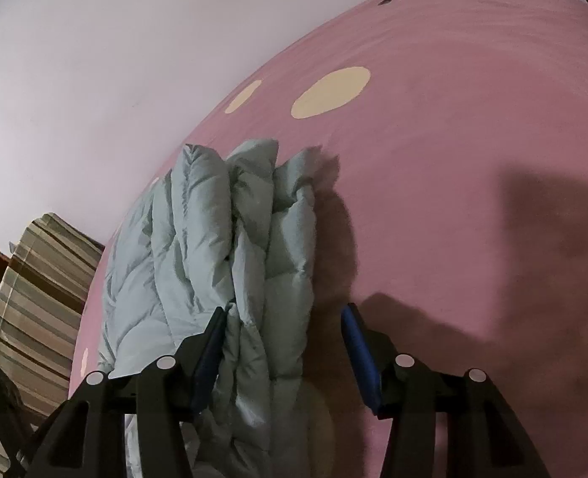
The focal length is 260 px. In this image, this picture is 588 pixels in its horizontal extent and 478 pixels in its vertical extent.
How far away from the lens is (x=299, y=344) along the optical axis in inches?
4.46

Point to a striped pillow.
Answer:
(27,302)

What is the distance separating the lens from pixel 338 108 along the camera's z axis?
0.225 m

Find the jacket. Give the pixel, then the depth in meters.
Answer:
(220, 252), 0.124 meters

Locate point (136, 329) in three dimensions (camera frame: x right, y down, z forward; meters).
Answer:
(-0.115, 0.066, 0.156)

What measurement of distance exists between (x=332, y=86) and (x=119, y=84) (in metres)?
0.663

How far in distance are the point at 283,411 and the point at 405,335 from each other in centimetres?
6.3

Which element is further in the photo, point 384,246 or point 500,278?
point 384,246

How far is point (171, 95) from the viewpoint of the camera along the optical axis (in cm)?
59.1

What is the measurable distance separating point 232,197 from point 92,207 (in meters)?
1.106

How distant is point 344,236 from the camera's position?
0.497 ft

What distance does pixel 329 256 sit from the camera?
0.152 m

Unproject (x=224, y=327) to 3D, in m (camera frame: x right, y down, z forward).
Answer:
(-0.030, 0.038, 0.105)

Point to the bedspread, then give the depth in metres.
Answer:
(452,134), 0.133 metres

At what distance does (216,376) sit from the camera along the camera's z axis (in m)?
0.086

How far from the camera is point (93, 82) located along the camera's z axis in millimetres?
480

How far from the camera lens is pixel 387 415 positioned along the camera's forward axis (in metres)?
0.062

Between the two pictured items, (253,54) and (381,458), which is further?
(253,54)

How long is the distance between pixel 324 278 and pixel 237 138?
0.947 feet
